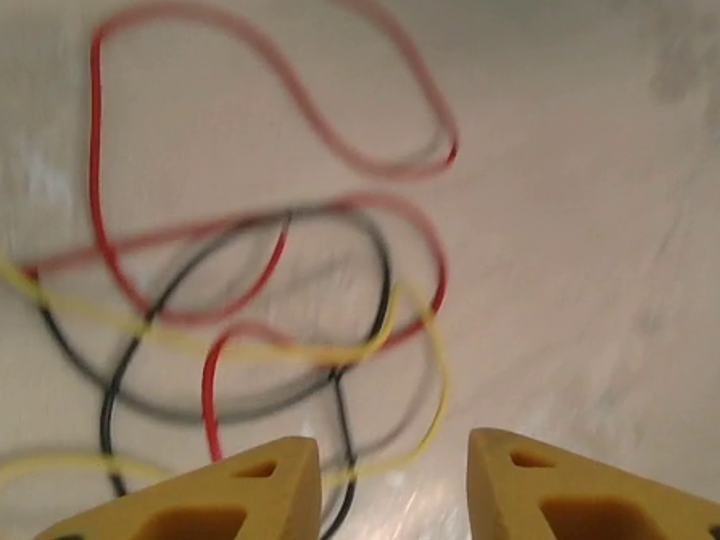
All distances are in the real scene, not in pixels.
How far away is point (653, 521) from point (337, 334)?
0.660ft

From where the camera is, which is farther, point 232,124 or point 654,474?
point 654,474

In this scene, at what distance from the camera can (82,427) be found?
21.6cm

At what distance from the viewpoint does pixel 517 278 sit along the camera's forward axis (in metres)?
0.31

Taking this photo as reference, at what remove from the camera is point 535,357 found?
1.008ft

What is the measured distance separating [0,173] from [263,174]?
94 mm

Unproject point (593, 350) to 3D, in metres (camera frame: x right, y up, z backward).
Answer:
(0.122, -0.042, -0.325)

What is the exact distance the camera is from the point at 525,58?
0.34 m

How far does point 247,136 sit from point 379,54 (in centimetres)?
8.3

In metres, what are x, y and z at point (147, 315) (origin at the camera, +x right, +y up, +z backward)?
(-0.076, -0.016, -0.228)

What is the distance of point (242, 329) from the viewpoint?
24.6 cm

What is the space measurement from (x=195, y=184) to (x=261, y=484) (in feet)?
0.61

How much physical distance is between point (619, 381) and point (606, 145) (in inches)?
5.31

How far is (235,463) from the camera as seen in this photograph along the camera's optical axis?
83mm

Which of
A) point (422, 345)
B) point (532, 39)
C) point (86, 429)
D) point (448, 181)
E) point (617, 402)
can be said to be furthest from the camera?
point (532, 39)

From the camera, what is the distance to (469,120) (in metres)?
0.32

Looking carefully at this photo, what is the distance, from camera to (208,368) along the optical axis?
0.772 feet

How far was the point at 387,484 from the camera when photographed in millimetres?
261

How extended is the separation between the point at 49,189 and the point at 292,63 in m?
0.11

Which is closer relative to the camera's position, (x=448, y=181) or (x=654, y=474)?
(x=448, y=181)

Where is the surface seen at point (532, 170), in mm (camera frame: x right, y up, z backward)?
(92, 53, -329)

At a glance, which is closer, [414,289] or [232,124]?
[232,124]

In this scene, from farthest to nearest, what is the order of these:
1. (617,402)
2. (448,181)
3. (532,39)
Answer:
1. (532,39)
2. (617,402)
3. (448,181)
